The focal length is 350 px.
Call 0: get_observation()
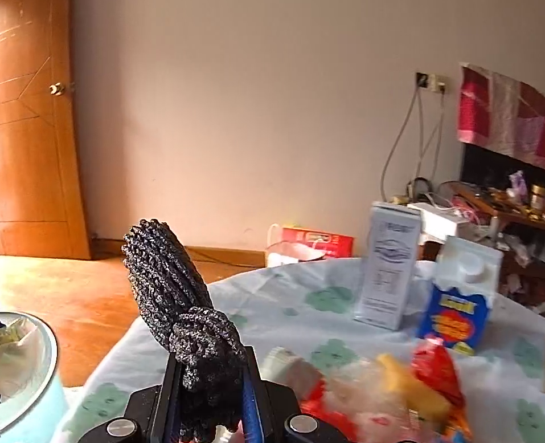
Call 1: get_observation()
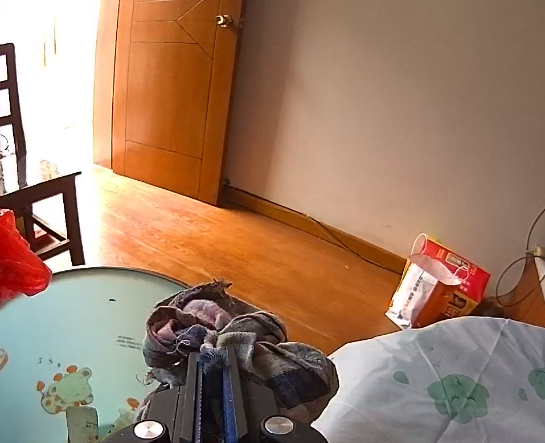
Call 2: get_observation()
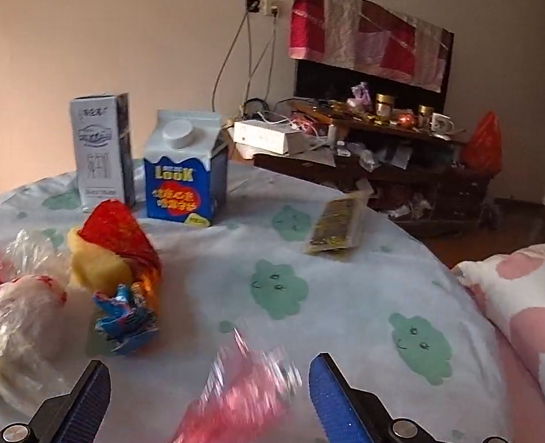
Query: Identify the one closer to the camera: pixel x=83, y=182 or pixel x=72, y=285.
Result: Going with pixel x=72, y=285.
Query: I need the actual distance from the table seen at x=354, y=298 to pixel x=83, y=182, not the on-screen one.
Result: Close to 0.30 m.
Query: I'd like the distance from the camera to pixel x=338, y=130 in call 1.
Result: Somewhere near 1.59 m.
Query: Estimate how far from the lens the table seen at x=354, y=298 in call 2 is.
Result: 0.26 m or so.
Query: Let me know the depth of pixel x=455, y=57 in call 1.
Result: 1.25 m or so.
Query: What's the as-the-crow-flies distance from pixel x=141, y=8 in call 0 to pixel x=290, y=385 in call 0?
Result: 1.84 m
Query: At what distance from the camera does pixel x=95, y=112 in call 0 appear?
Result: The camera is 1.62 m from pixel x=95, y=112 in call 0.
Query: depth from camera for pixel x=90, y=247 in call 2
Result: 0.24 m, roughly.
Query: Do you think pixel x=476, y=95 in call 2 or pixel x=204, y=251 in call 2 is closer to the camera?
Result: Looks like pixel x=204, y=251 in call 2.
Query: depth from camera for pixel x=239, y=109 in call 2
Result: Estimated at 1.68 m.
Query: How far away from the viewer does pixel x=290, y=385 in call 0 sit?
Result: About 0.20 m.
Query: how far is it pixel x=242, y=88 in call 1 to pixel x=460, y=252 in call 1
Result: roughly 1.32 m
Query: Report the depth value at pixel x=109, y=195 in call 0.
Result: Estimated at 1.77 m.
